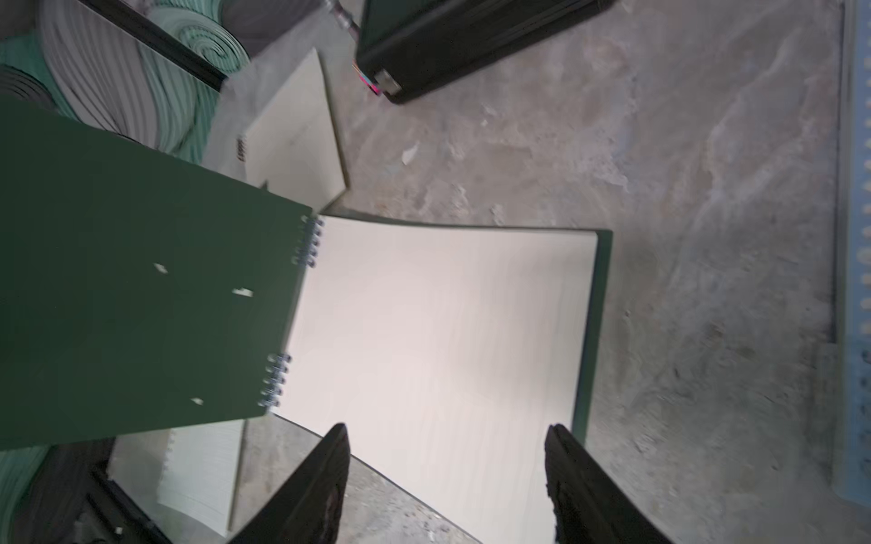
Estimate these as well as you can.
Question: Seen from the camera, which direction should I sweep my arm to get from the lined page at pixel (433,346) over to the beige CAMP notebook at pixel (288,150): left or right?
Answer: left

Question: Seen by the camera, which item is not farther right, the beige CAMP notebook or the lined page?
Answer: the beige CAMP notebook

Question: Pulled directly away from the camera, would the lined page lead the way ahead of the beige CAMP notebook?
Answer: no

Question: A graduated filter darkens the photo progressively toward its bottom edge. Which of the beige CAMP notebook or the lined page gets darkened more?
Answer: the lined page

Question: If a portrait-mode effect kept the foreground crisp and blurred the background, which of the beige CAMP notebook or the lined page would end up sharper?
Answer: the lined page

